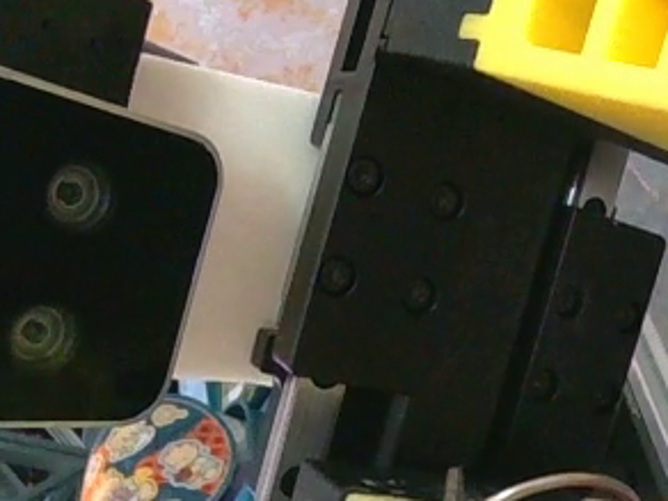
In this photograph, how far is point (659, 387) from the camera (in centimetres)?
48.7

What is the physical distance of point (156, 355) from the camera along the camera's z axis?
0.13 metres

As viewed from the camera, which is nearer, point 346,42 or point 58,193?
point 58,193

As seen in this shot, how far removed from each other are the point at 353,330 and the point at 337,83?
0.137 feet

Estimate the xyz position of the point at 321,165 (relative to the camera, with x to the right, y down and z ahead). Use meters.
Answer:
(-0.002, -0.014, 0.151)

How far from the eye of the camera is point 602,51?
4.30 inches

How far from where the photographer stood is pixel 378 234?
0.14 m

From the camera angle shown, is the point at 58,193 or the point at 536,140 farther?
the point at 536,140

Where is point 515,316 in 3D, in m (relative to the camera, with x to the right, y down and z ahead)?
(0.032, 0.012, 0.155)

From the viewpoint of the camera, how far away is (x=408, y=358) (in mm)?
149

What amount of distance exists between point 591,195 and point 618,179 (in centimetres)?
1.0

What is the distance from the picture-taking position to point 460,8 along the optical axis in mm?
127

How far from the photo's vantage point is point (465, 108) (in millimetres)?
146

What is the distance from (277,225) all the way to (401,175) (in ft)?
0.09

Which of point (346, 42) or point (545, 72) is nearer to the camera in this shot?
point (545, 72)

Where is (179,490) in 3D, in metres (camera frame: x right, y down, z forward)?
(-0.130, 0.207, 0.782)

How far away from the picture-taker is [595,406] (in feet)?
0.53

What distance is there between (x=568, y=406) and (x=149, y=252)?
0.08 meters

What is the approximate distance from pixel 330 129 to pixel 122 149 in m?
0.04

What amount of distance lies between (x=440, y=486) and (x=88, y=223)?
0.231 ft

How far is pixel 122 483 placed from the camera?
0.81 meters
